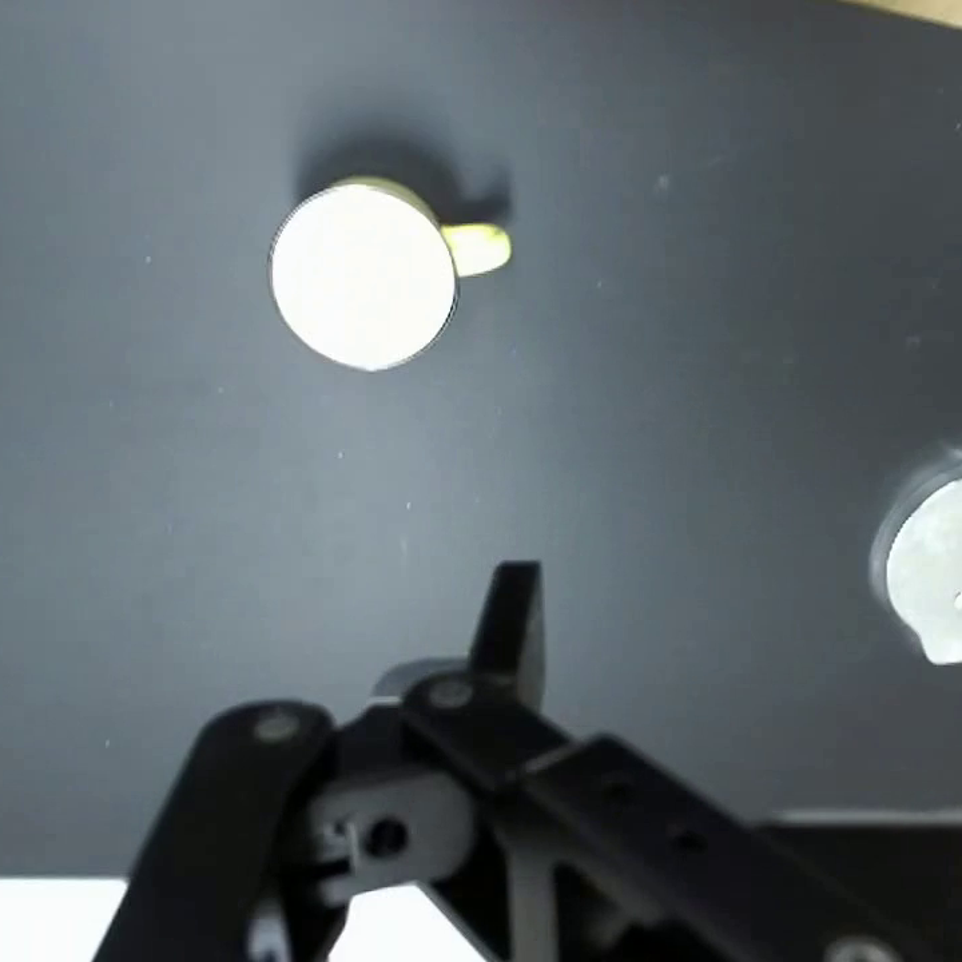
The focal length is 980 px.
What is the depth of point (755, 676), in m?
0.784
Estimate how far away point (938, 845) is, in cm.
9.3
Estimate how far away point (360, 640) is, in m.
0.697
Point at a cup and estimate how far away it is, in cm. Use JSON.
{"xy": [370, 262], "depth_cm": 50.6}
